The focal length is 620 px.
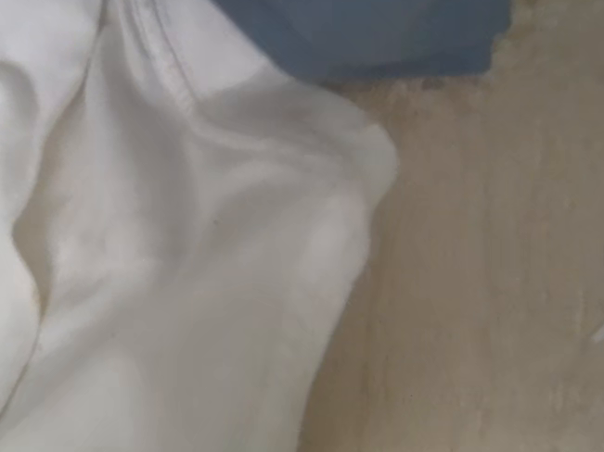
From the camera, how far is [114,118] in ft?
0.57

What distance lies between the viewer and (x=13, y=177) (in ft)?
0.57

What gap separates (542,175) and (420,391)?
0.192 feet

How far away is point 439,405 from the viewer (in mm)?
169

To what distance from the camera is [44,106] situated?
179 mm

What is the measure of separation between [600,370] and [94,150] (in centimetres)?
14.1

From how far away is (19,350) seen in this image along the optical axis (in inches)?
6.74

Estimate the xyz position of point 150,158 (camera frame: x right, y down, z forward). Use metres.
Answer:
(-0.043, -0.018, 0.172)

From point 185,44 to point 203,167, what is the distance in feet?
0.11

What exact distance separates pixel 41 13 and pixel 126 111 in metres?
0.04

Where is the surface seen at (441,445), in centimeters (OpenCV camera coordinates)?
(3.4, 5.3, 16.8)

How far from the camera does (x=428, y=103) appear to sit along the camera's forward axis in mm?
180

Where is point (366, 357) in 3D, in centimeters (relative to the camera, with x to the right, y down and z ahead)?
(1.5, 3.3, 17.2)

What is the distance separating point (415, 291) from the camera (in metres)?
0.17

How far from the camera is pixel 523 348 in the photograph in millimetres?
170

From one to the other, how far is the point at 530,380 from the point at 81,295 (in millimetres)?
119

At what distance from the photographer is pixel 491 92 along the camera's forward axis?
17.9 centimetres

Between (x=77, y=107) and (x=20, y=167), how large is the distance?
2.4cm
